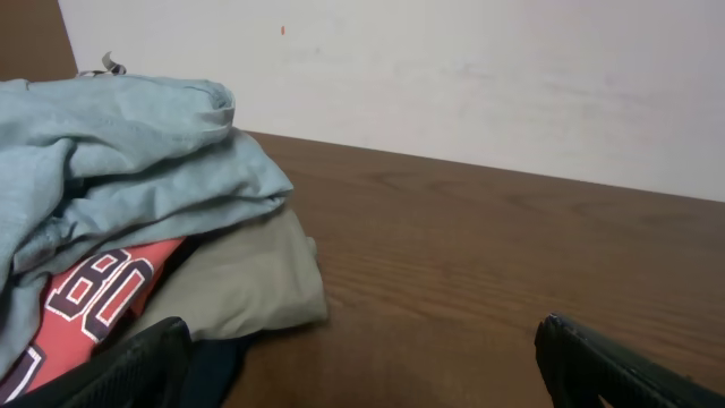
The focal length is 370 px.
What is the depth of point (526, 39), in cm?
50.5
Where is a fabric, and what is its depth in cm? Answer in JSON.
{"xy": [242, 289], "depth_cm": 23.7}
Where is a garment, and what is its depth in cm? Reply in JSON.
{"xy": [102, 288], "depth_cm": 18.8}
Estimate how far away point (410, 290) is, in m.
0.345
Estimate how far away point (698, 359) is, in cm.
31.3
